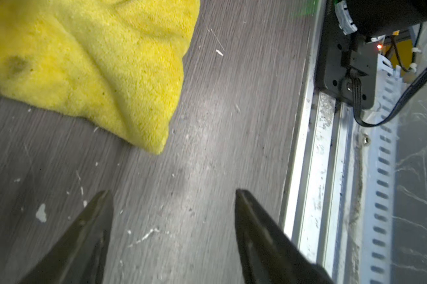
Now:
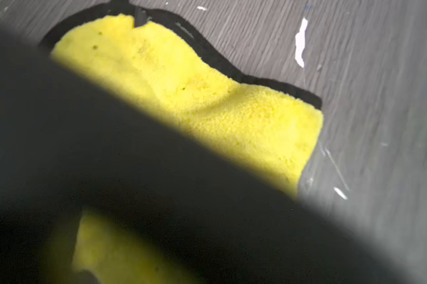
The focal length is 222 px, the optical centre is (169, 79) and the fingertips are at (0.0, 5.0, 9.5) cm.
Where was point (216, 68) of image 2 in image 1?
out of view
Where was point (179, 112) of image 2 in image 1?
[108, 4]
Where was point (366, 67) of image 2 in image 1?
out of view
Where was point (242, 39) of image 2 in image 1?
out of view
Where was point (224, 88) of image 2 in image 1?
out of view
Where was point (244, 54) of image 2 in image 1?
out of view
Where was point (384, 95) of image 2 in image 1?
out of view
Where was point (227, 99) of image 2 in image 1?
out of view
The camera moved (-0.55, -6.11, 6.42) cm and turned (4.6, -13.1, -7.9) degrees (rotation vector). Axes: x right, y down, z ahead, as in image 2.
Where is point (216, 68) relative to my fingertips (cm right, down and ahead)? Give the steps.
Match in image 1: out of view, so can't triangulate
Depth by eye: about 14.2 cm
Right of the camera = (x - centre x) * depth / focal length = (216 - 169) * 14.2 / 222 = 3.0 cm
Down from the camera = (y - centre y) * depth / focal length = (68 - 79) * 14.2 / 222 = -0.7 cm
Offset = (right, down, depth) - fingertips = (3.0, -0.7, 14.2) - (0.0, 5.0, 9.5) = (3.0, -5.7, 4.7) cm
Between the fingers? no
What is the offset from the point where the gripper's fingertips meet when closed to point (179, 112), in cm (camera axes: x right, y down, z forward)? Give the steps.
Match in image 1: (108, 4)
Lens distortion: small, but non-square pixels can throw off triangulation
Depth by eye: about 12.2 cm
Right of the camera = (x - centre x) * depth / focal length = (179 - 169) * 12.2 / 222 = 0.5 cm
Down from the camera = (y - centre y) * depth / focal length = (112 - 79) * 12.2 / 222 = 1.8 cm
Offset = (right, down, depth) - fingertips = (0.5, 1.8, 12.2) - (0.0, 5.0, 9.5) = (0.5, -3.2, 2.7) cm
Between the fingers? no
